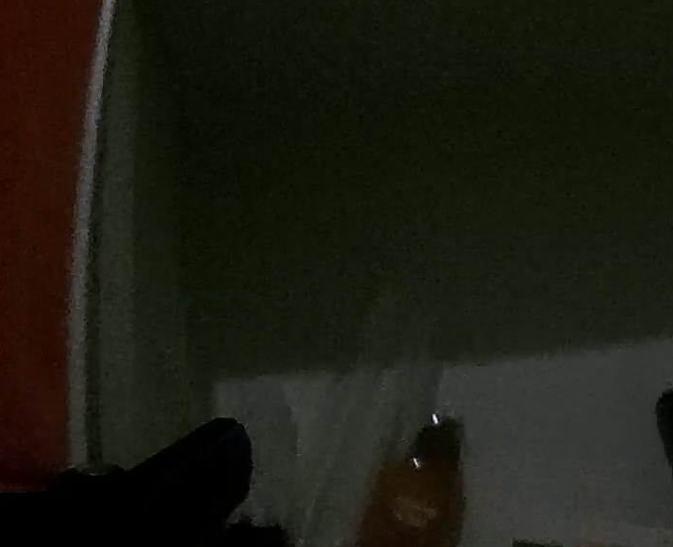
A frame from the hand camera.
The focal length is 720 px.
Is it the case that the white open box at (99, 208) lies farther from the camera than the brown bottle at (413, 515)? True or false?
False
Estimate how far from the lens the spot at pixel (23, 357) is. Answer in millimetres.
Approximately 283 mm
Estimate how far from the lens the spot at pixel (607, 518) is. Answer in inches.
Approximately 9.8 in
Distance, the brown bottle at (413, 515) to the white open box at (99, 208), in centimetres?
Approximately 14.7 cm
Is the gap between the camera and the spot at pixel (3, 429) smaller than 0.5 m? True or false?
True
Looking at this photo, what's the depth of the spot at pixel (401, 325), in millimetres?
Approximately 280 mm
